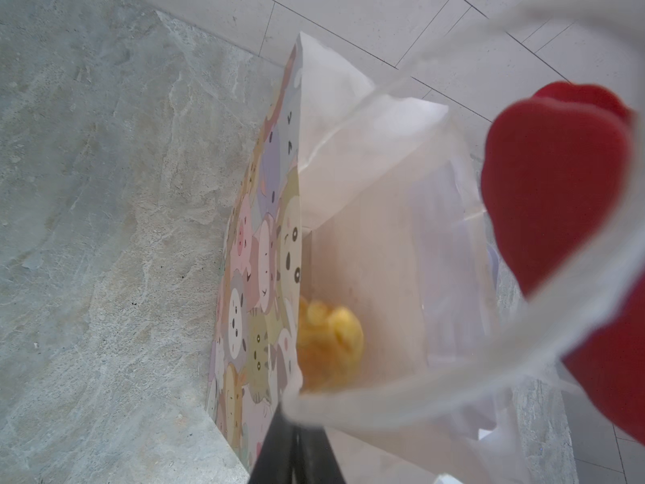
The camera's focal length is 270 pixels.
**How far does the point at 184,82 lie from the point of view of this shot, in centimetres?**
Approximately 38.5 centimetres.

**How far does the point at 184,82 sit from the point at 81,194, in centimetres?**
Best guess: 20.6 centimetres.

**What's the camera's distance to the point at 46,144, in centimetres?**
I'd say 28.1 centimetres.

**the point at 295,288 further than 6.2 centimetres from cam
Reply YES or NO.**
YES

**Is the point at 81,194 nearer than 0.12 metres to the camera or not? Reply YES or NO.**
NO

